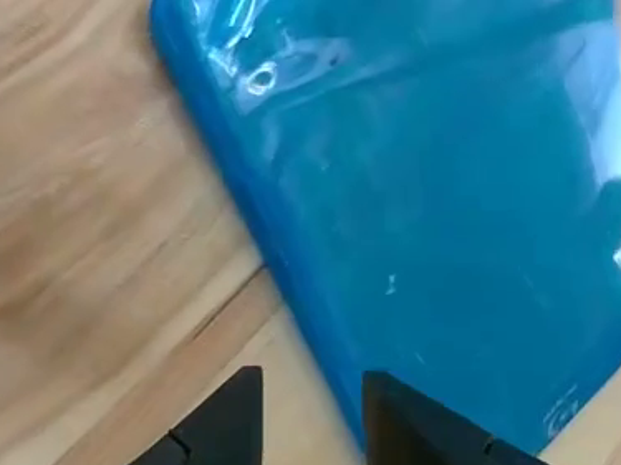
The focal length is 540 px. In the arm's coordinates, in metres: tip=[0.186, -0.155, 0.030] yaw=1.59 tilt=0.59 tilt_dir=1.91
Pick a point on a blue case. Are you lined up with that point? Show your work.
Blue case: pixel (413, 123)
Spot straight below the gripper: (246, 361)
Error right in the image: about 0.042 m
Error up in the image: about 0.059 m
Image right, in the arm's axes = (cos(yaw), sin(yaw)) = (cos(1.59), sin(1.59)) = (-0.019, 1.000)
Image up, in the arm's axes = (-sin(yaw), cos(yaw)) = (-1.000, -0.019)
Move = error right * image right + error up * image up = 0.042 * (-0.019, 1.000) + 0.059 * (-1.000, -0.019) = (-0.060, 0.041) m
Target = tip + move = (0.186, -0.155) + (-0.060, 0.041) = (0.126, -0.114) m
Length of the move = sqrt((-0.060)^2 + 0.041^2) = 0.073 m
Lined up (within 0.02 m)? 0.073 >= 0.02, so no
